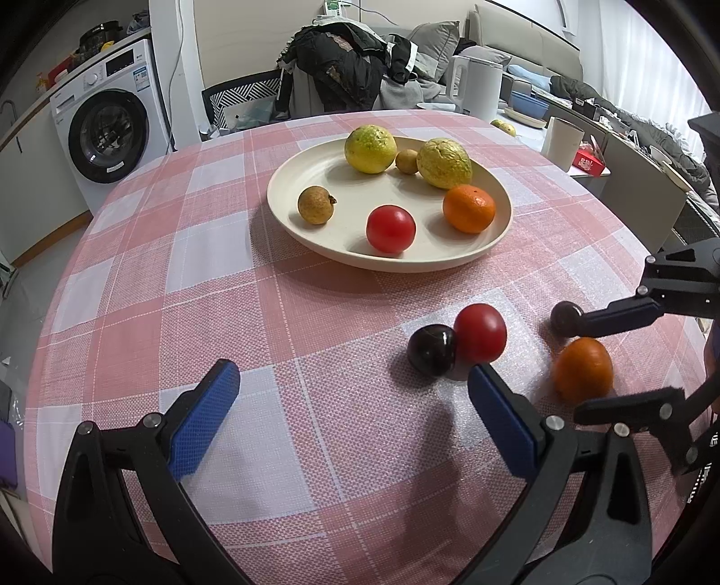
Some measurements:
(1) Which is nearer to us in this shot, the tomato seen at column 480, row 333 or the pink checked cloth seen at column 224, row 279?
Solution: The tomato.
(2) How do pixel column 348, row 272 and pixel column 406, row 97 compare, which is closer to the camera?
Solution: Pixel column 348, row 272.
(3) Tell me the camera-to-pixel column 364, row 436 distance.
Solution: 4.5 inches.
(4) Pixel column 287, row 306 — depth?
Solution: 6.4 inches.
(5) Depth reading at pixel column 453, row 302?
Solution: 6.4 inches.
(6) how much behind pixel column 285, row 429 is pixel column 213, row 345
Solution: 1.1 inches.
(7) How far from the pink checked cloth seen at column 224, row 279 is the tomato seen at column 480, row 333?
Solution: 6.3 inches.
